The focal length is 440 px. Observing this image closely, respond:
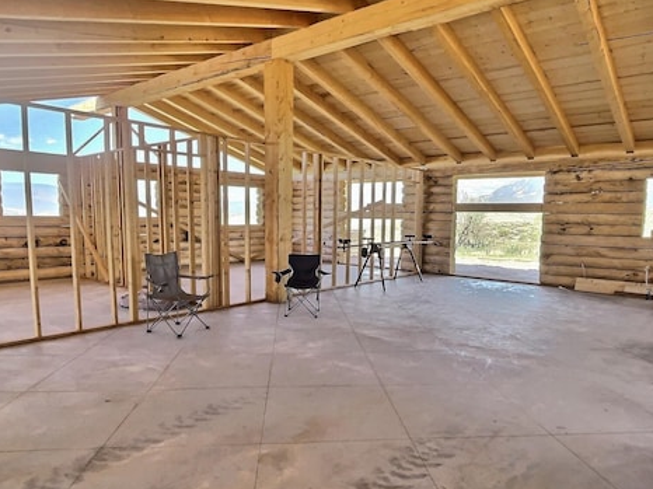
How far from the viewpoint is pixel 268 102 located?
5965 mm

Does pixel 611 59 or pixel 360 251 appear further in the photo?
pixel 360 251

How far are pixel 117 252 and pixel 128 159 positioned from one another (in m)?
3.36

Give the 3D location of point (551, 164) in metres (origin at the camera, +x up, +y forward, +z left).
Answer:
(1.43, 7.95, -4.08)

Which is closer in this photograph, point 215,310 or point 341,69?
point 215,310

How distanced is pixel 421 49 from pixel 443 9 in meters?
1.54

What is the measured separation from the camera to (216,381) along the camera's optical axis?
10.5 feet

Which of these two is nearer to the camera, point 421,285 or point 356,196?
point 421,285

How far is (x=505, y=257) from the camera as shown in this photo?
1283 centimetres

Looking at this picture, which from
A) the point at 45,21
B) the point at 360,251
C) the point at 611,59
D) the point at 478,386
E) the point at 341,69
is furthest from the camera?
the point at 360,251

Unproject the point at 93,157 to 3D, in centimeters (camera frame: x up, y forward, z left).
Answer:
(152, 790, 413)

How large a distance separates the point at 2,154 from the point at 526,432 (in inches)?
185

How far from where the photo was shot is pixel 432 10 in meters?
4.47

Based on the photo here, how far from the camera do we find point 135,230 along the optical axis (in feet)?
16.3

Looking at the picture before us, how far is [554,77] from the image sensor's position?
588 centimetres

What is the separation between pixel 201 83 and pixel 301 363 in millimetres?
4720

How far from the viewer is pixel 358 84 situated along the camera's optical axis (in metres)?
7.09

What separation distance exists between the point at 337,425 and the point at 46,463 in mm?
1509

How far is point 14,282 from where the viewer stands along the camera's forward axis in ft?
26.2

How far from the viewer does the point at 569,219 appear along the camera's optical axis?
788cm

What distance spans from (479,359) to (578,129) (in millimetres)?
5044

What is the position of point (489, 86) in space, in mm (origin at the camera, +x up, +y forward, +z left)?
(2193, 6201, -2281)

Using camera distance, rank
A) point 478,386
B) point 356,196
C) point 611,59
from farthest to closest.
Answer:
point 356,196 → point 611,59 → point 478,386
